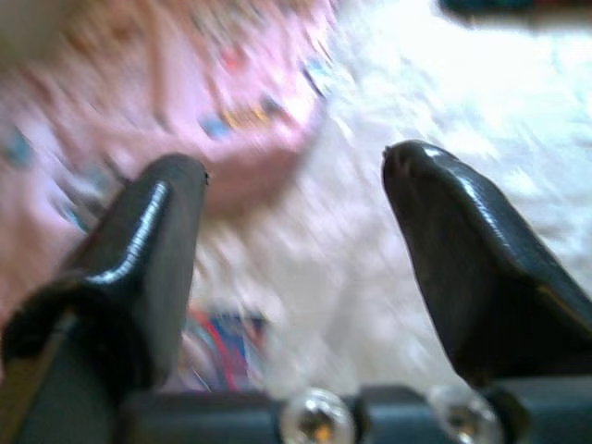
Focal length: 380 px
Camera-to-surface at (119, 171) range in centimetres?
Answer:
Approximately 47.0 centimetres.
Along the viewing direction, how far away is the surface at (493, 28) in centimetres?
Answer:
Approximately 88.0 centimetres.
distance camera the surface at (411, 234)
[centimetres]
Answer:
Approximately 8.5 centimetres.
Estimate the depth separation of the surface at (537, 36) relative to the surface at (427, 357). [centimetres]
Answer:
Approximately 46.5 centimetres.
